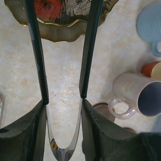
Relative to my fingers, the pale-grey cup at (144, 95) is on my right.
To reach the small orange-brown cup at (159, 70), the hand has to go right.
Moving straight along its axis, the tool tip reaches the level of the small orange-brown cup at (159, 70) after 0.185m.
